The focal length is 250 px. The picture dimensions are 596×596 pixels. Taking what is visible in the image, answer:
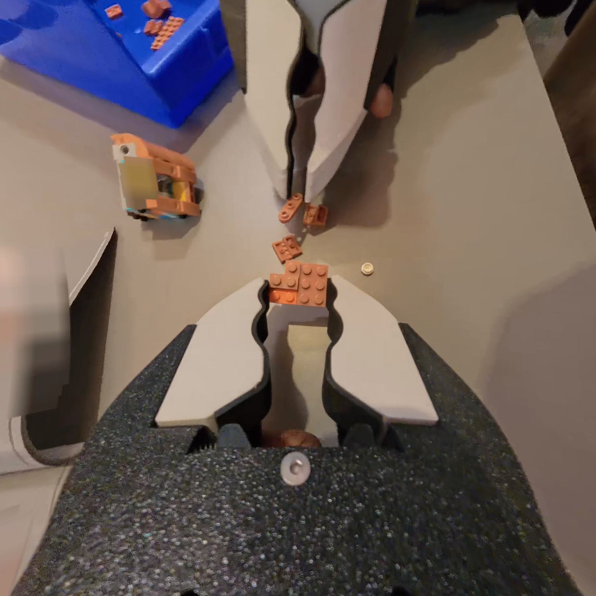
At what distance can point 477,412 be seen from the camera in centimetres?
6.4

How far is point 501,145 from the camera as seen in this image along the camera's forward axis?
19.2 cm

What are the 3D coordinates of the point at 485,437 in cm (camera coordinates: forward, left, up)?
(5.8, -4.4, -3.3)

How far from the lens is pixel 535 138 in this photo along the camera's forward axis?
0.191m

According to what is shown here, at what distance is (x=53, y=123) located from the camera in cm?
24.9

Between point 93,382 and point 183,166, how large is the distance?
0.540ft

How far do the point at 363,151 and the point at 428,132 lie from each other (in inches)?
2.13

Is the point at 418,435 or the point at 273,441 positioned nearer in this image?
the point at 418,435

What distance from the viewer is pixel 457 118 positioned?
8.02 inches

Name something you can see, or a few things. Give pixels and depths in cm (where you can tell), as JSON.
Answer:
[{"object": "instruction booklet", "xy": [90, 267], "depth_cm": 17.5}, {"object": "cream round stud", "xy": [367, 268], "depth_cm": 17.2}, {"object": "part-built orange model", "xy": [158, 183]}, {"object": "orange L-shaped plate assembly", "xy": [300, 283], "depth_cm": 14.2}, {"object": "small plate", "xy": [290, 209], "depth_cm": 15.9}]

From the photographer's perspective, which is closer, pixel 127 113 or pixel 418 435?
pixel 418 435

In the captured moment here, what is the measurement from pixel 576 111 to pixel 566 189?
64 millimetres

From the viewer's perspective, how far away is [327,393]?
7.3 cm

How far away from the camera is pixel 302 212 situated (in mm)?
192

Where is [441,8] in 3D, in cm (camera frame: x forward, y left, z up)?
(23.5, -13.5, 27.3)

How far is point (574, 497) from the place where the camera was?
0.126 m

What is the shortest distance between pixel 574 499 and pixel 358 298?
154mm

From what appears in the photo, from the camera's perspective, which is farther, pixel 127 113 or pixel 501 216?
pixel 127 113
